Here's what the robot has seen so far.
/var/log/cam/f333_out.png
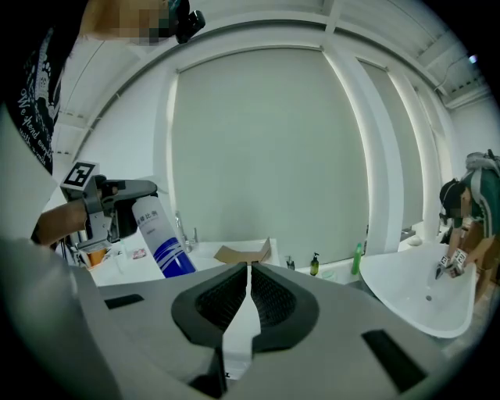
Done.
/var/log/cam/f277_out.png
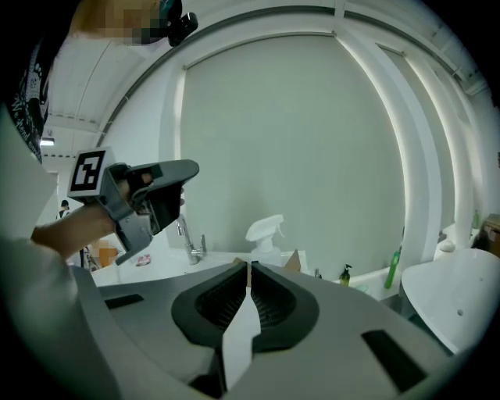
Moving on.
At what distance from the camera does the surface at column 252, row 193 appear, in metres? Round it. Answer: 0.68 m.
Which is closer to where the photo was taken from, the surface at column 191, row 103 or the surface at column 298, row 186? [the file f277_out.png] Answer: The surface at column 298, row 186.
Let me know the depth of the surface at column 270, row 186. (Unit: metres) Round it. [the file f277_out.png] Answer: 0.66 m.
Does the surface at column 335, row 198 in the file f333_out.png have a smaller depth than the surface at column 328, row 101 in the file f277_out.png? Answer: No.
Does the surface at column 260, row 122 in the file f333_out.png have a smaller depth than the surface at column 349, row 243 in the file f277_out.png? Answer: No.
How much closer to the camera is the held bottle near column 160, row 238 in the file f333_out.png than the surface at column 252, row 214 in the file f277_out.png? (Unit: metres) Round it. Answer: 0.52 m.
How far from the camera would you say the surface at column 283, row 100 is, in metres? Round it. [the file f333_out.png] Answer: 0.73 m.
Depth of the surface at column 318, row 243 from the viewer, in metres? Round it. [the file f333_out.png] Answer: 0.78 m.
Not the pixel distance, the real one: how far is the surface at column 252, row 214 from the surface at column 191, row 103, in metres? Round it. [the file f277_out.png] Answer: 1.01 m.
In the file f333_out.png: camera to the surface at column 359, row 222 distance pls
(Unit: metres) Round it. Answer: 0.74 m.
